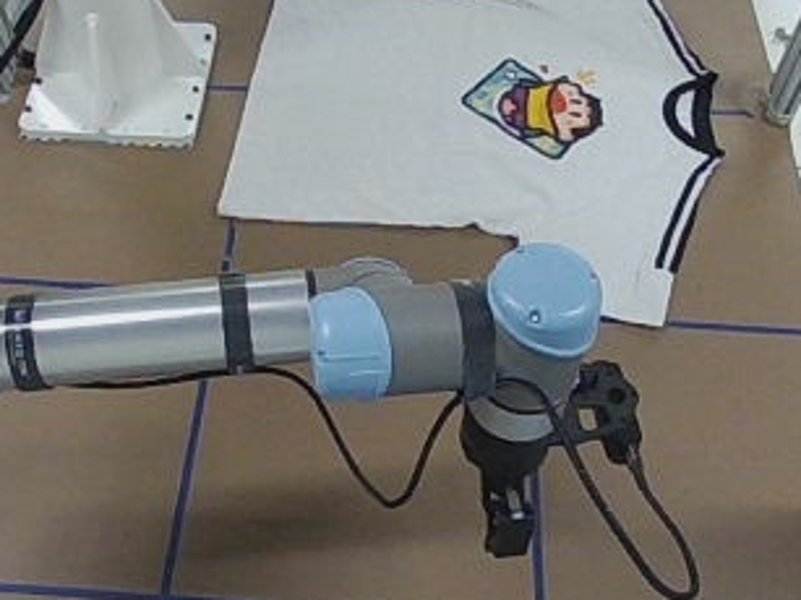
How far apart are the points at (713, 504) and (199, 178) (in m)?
0.806
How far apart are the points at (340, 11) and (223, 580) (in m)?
0.976
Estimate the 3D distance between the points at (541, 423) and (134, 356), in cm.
31.3
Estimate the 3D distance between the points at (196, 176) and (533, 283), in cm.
84.7
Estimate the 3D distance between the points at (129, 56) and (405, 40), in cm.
44.9
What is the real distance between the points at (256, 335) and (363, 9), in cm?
101.2
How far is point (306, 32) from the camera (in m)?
1.556
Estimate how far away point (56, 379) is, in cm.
74.9
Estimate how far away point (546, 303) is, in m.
0.624
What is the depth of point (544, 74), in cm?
150.9
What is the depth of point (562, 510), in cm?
108.5
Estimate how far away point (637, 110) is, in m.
1.460
